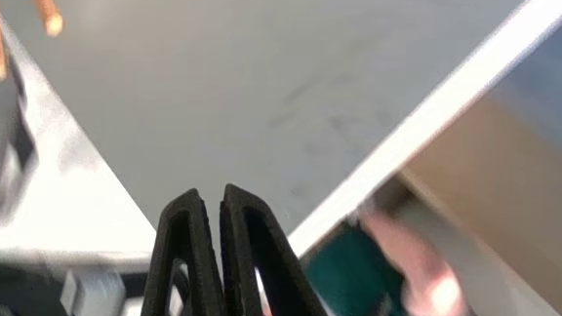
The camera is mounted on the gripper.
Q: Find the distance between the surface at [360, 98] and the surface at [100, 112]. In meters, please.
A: 0.117 m.
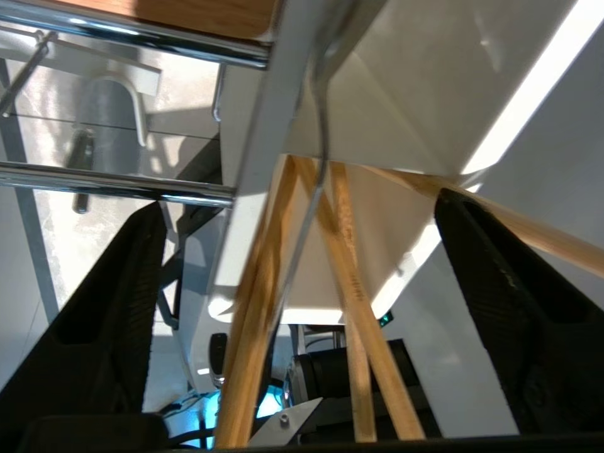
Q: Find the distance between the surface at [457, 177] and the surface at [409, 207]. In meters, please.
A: 0.021 m.
